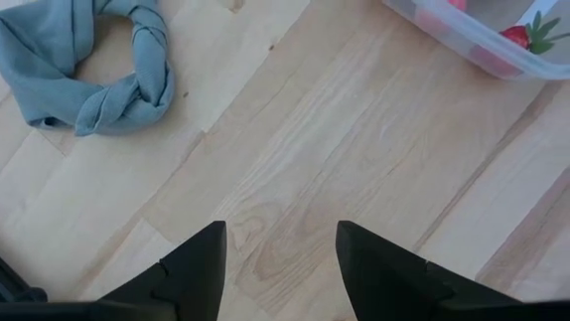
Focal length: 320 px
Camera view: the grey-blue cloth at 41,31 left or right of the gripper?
The answer is left.
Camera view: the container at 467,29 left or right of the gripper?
The answer is right.
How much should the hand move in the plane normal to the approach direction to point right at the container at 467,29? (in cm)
Shift 12.6 cm right and 7.8 cm up.
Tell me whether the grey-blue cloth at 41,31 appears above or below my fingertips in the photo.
In the photo, the grey-blue cloth at 41,31 is above the fingertips.
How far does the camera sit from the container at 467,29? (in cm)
Close to 20.4 cm.
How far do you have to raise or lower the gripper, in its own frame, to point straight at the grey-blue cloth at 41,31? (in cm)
Move 8.4 cm up.
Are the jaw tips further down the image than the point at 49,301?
No.
